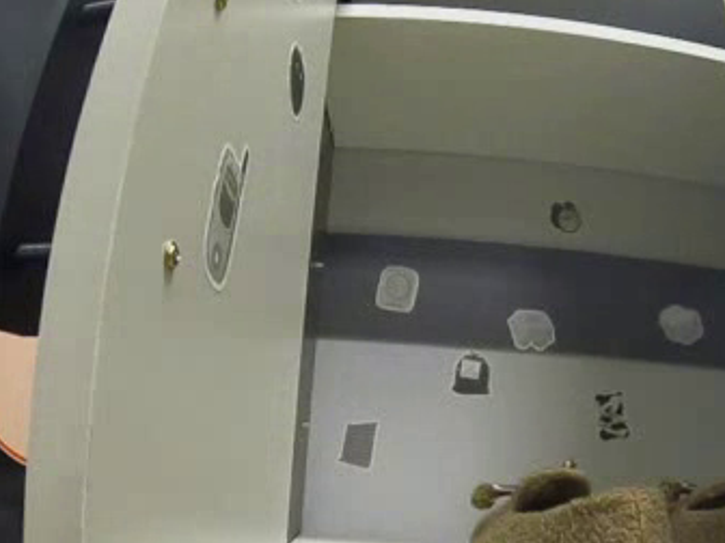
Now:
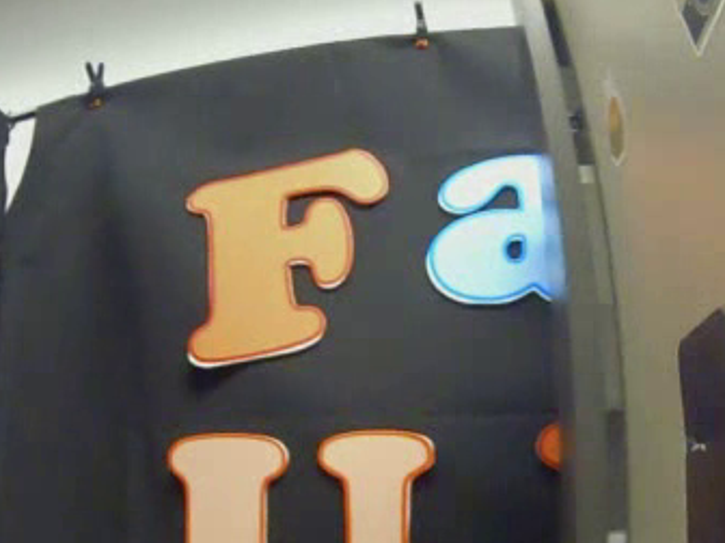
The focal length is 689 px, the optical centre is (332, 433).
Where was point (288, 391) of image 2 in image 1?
hidden
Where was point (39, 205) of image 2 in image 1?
out of view
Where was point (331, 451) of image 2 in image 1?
hidden
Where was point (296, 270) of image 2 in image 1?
hidden
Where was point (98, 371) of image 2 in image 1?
out of view
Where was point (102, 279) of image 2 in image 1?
out of view
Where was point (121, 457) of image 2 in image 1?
out of view
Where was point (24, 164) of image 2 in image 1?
out of view
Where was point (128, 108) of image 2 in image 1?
out of view
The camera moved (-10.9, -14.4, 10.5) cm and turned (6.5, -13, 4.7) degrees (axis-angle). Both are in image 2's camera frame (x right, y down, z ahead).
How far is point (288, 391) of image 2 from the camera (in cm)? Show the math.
Same point in image 1: hidden, so can't triangulate
Depth ≈ 91.0 cm
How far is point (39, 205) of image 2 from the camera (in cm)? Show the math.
Same point in image 1: out of view, so can't triangulate
Depth ≈ 103.5 cm
